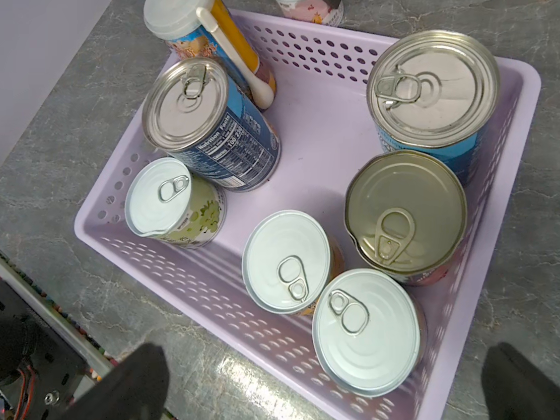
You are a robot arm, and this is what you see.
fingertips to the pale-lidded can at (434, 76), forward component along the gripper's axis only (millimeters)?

168mm

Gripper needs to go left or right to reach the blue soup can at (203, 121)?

left

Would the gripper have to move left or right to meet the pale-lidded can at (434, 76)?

right

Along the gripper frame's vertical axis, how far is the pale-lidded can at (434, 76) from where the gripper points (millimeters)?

up: 40mm

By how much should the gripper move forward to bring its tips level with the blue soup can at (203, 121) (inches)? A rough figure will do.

8in

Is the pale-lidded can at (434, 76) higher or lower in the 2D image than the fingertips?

higher

